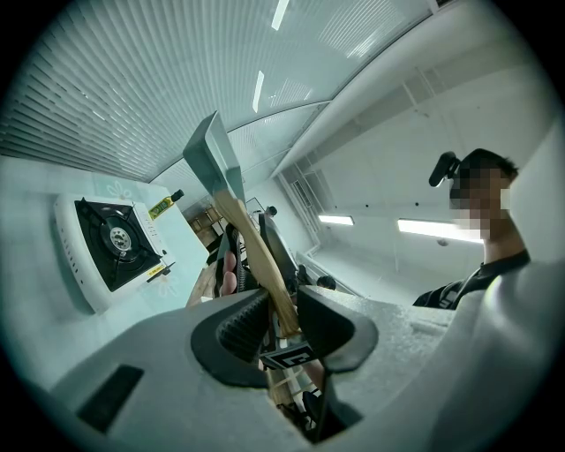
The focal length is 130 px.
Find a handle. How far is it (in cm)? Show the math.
Pixel: (263, 267)
Endpoints: (249, 266), (271, 255)
Size in the image = √((271 − 249)² + (266 − 255)²) = 25 px
Actual size ≈ 1.9 cm
Distance = focal length × actual size / size in the image = 130 × 1.9 / 25 = 9.9 cm
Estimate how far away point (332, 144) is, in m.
2.292
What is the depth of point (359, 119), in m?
1.571
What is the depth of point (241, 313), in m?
0.072
